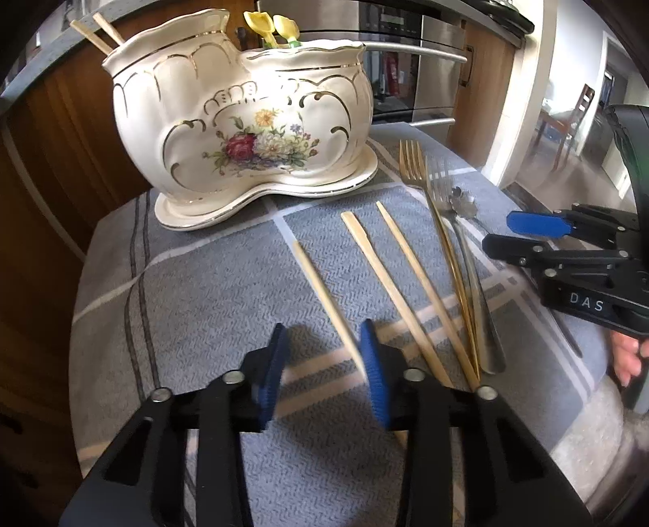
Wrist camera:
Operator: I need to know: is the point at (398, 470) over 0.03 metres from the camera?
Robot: Yes.
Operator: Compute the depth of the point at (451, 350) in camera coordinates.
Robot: 0.119 metres.
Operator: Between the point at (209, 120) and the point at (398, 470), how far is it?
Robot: 0.201 metres.
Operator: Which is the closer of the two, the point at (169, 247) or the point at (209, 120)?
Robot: The point at (209, 120).
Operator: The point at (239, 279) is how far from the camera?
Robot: 0.153 metres.
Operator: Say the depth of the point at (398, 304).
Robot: 0.138 metres.
